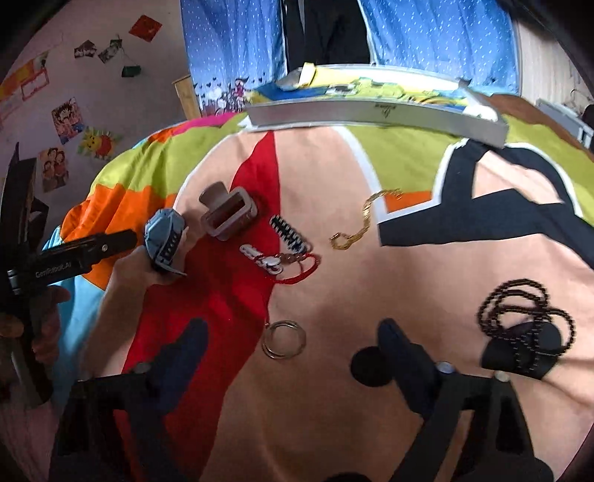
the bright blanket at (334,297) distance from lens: 18.0 centimeters
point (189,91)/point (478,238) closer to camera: Point (478,238)
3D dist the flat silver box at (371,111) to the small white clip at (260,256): 20.7 centimeters
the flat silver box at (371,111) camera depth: 21.0 centimeters
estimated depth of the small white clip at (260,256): 22.9 centimeters
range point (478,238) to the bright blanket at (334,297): 14.9 centimeters
